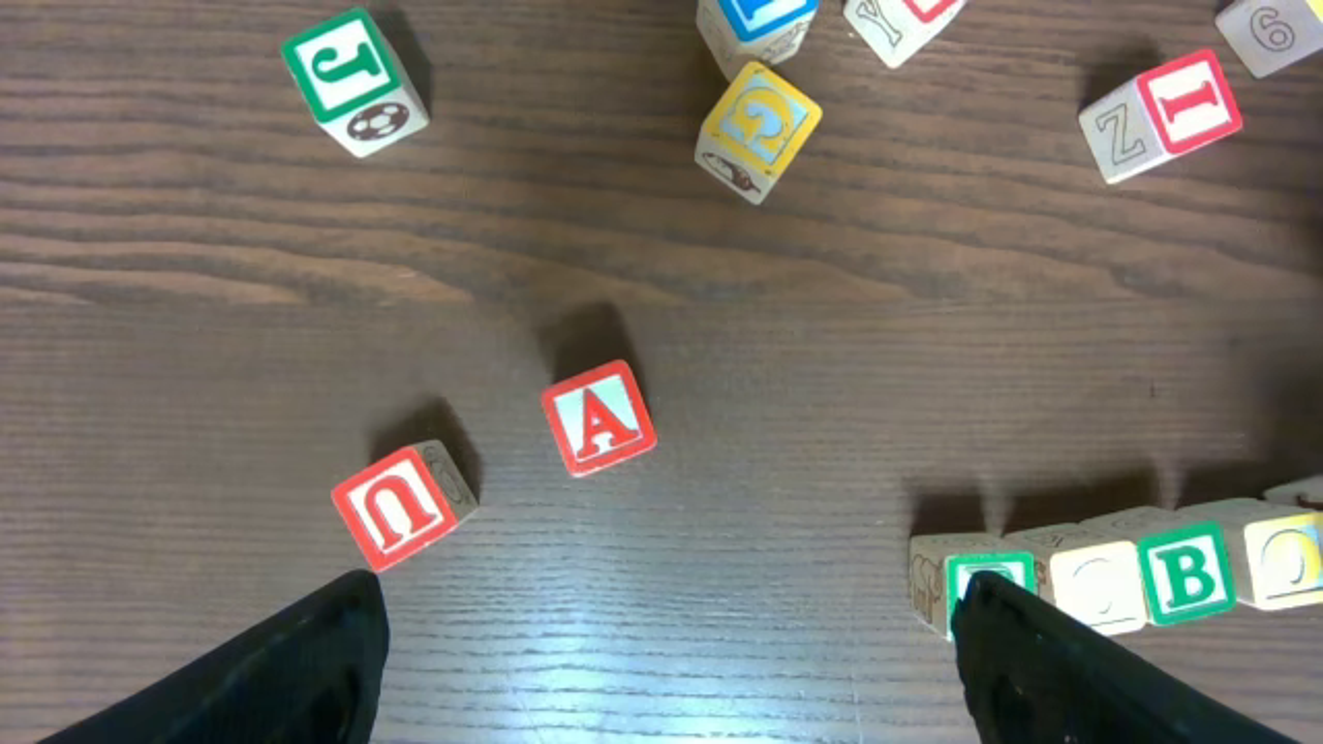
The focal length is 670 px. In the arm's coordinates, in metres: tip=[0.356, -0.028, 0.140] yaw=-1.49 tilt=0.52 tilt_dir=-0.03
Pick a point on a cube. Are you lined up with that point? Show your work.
Cube: pixel (598, 416)
Going straight down, the gripper lands at: (636, 490)
Error right in the picture ≈ -0.013 m
Error up in the picture ≈ 0.026 m
Picture right, in the arm's axes = (cos(yaw), sin(yaw)) = (cos(-1.49), sin(-1.49)) = (0.081, -0.997)
Picture up, in the arm's axes = (-sin(yaw), cos(yaw)) = (0.997, 0.081)
Move = error right × picture right + error up × picture up = -0.013 × (0.081, -0.997) + 0.026 × (0.997, 0.081) = (0.025, 0.015) m
Target = tip + move = (0.356, -0.028) + (0.025, 0.015) = (0.381, -0.013) m
Distance to move = √(0.025² + 0.015²) = 0.029 m
Lined up (within 0.02 m)? 0.029 ≥ 0.02, so no
